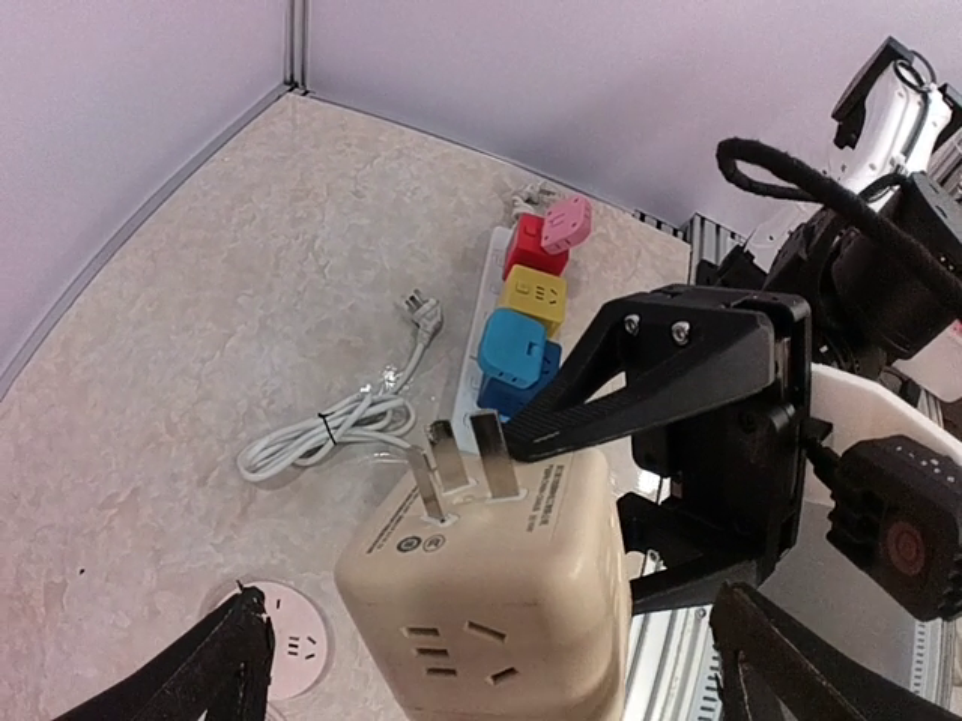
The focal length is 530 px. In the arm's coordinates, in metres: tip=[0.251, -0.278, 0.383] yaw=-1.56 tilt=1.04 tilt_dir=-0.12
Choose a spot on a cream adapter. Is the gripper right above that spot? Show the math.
Cream adapter: pixel (496, 603)
Where the gripper would land: (489, 624)
Offset right in the picture ≈ -0.002 m
Offset up in the picture ≈ 0.002 m
Picture right, in the arm's axes = (cos(yaw), sin(yaw)) = (cos(-1.56), sin(-1.56)) = (0.011, -1.000)
Picture up, in the arm's axes = (-sin(yaw), cos(yaw)) = (1.000, 0.011)
Move = offset right × picture right + offset up × picture up = -0.002 × (0.011, -1.000) + 0.002 × (1.000, 0.011) = (0.002, 0.002) m
Target = tip + move = (0.251, -0.278) + (0.002, 0.002) = (0.253, -0.276) m
Distance to move = √(0.002² + 0.002²) = 0.003 m
Lined up (within 0.02 m)? 0.003 < 0.02, so yes
